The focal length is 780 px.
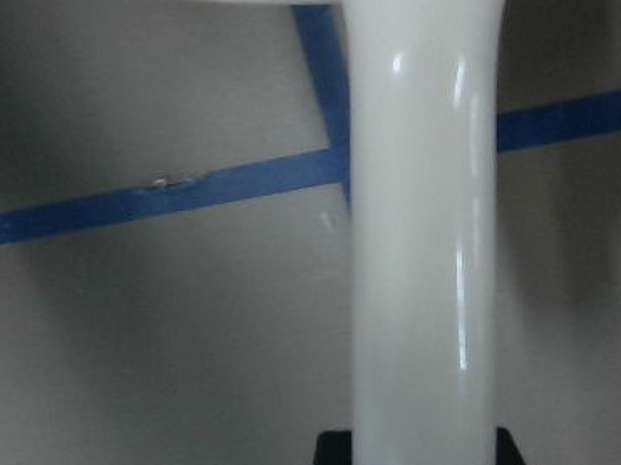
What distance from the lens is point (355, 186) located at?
0.419 ft

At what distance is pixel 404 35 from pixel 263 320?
12.7cm

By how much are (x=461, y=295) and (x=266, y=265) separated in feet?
0.35

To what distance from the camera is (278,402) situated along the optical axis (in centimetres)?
24.1

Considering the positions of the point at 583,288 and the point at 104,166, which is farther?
the point at 104,166

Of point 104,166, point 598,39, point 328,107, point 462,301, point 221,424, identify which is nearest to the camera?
point 462,301

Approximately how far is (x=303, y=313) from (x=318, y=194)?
0.04 metres

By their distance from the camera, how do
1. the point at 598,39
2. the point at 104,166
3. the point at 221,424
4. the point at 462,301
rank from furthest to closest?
the point at 221,424, the point at 104,166, the point at 598,39, the point at 462,301

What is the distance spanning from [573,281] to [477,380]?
86 millimetres

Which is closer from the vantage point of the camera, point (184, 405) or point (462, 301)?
point (462, 301)

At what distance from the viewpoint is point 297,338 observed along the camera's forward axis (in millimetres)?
229

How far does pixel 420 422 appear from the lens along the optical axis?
123 mm

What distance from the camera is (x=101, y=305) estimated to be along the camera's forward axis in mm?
244

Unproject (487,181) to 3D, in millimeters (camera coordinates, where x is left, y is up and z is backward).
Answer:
(-28, 8, -123)

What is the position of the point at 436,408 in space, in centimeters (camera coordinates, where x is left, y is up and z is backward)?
(-2.0, -2.8, -12.3)

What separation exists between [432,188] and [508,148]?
0.253 feet

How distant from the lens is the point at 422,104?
12.0cm

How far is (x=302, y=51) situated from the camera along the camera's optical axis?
0.638 feet

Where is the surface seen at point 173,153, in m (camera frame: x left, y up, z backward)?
(0.038, 0.022, -0.216)

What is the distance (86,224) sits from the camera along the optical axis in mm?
234

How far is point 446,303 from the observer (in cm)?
12.1

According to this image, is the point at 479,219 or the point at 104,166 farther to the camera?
the point at 104,166

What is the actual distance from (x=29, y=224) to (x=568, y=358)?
16.2 centimetres
